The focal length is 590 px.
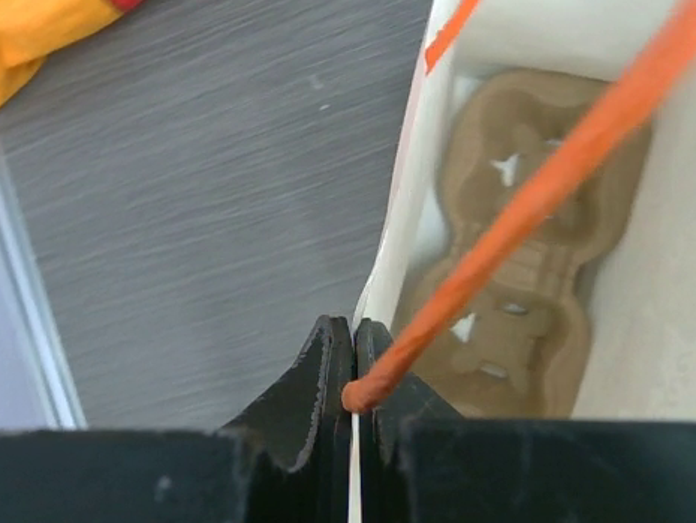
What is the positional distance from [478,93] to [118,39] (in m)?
0.263

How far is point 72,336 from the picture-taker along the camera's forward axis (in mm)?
444

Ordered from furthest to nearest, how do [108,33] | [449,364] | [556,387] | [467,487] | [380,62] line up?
[108,33] > [380,62] > [449,364] > [556,387] > [467,487]

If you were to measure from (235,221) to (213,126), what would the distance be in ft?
0.221

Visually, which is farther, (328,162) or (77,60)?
(77,60)

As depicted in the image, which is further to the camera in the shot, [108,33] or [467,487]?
[108,33]

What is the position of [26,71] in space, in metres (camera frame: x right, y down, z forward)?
(-0.223, -0.132, 0.409)

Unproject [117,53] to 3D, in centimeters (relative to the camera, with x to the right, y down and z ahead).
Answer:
(-16.4, -14.9, 42.1)

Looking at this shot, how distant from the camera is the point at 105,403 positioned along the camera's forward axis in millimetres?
443

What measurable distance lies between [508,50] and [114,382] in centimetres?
35.4

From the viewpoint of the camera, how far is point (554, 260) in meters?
0.314

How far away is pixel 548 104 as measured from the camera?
0.309 meters

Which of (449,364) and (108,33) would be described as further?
(108,33)

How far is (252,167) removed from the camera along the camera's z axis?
40.8 cm

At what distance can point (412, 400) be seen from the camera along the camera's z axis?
9.0 cm

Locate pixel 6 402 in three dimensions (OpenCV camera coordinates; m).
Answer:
(-0.274, 0.113, 0.478)

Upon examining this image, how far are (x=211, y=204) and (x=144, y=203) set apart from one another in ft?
0.169

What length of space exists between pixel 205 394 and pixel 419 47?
282 millimetres

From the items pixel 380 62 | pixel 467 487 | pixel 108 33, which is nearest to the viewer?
pixel 467 487

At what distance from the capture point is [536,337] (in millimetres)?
328

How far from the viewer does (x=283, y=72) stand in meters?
0.399

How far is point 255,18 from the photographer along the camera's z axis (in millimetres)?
400

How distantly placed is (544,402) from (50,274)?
35.9cm
